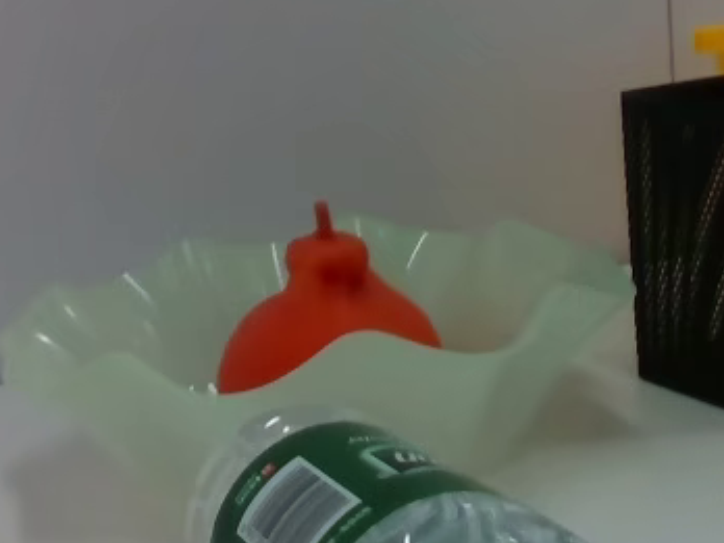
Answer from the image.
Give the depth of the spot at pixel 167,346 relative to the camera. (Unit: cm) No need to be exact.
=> 50 cm
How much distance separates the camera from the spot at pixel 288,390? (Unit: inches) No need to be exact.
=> 14 in
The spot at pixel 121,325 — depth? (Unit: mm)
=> 491 mm
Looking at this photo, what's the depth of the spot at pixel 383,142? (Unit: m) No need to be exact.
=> 0.62 m
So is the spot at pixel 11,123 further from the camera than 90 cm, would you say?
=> no
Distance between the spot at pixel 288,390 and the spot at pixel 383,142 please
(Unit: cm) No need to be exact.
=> 29 cm
